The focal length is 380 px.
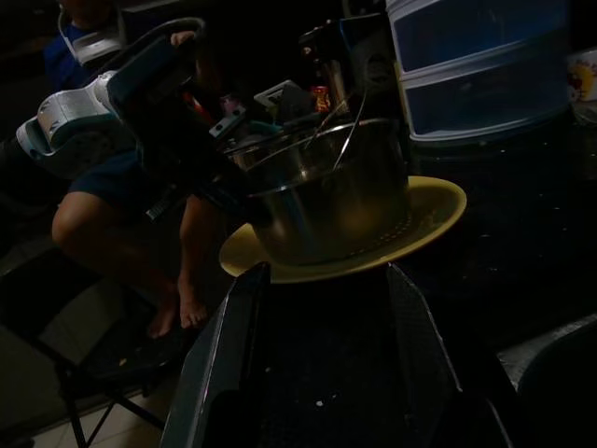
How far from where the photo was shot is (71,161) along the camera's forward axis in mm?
313

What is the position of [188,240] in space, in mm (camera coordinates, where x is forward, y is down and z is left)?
(1091, 78, 319)

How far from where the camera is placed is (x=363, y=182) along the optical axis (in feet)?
0.89

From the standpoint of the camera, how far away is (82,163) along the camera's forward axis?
0.32 m

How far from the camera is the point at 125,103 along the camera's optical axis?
238 mm

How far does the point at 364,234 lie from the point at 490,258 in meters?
0.08

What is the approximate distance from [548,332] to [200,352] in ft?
0.63

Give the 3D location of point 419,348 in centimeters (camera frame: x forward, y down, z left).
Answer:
(8.5, 3.1, -2.7)

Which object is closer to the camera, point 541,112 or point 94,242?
point 541,112

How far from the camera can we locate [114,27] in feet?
3.68

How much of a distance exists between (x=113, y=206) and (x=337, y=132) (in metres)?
0.90

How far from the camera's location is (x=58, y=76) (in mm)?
1131

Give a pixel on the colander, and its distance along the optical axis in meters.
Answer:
(327, 196), 0.265 meters

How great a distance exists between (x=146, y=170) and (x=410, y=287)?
24.2 cm

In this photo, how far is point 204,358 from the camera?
2.86 inches

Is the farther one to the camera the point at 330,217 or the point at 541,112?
the point at 541,112

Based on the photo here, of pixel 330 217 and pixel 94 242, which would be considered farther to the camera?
pixel 94 242

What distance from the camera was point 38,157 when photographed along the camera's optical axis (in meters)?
0.30
